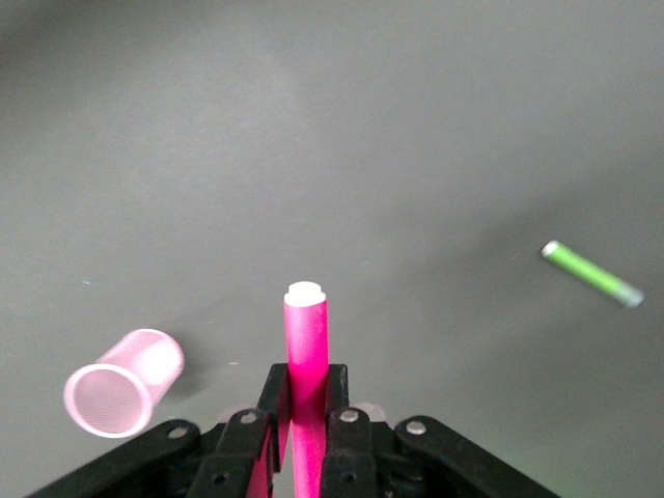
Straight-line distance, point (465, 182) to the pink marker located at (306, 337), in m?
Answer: The distance of point (465, 182) from the pink marker located at (306, 337) is about 0.361 m.
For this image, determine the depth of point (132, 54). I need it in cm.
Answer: In this image, the depth of point (132, 54) is roughly 42.9 cm.
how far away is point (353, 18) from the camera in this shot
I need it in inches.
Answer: Point (353, 18) lies at roughly 16.3 in from the camera.
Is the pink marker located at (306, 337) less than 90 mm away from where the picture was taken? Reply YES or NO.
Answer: NO
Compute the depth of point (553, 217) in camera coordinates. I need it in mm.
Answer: The distance between the lens and point (553, 217) is 458 mm.
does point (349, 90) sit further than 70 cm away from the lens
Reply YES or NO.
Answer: NO
